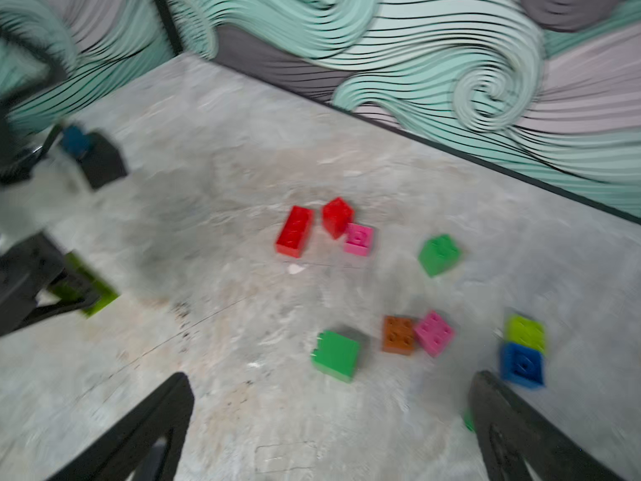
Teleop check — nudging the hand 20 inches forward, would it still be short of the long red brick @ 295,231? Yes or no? No
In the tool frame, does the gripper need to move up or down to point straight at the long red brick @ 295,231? Down
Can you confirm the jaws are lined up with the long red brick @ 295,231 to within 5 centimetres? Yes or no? No
